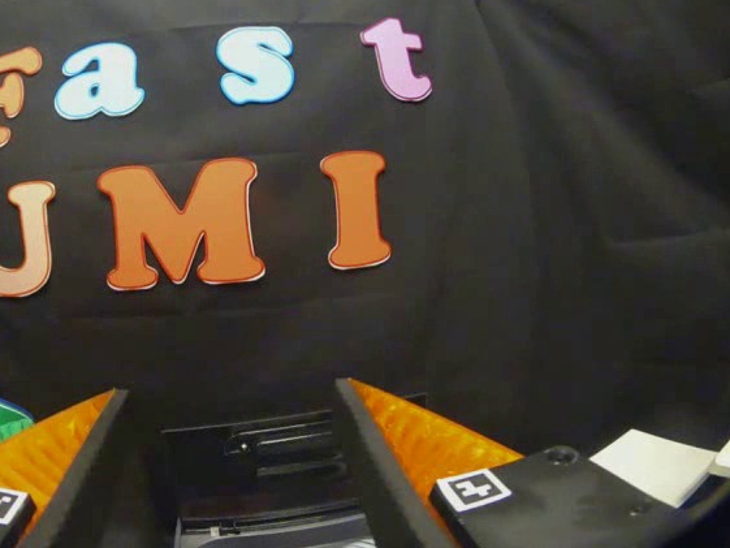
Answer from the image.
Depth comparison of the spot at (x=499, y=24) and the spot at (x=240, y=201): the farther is the spot at (x=499, y=24).
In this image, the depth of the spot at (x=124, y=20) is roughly 0.854 meters.
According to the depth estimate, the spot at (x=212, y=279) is 0.978 meters from the camera.
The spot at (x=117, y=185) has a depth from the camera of 0.878 meters.
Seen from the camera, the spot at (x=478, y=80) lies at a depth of 1.223 meters.
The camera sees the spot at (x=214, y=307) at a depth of 0.992 meters.
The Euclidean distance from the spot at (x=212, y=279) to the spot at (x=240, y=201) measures 0.229 meters.
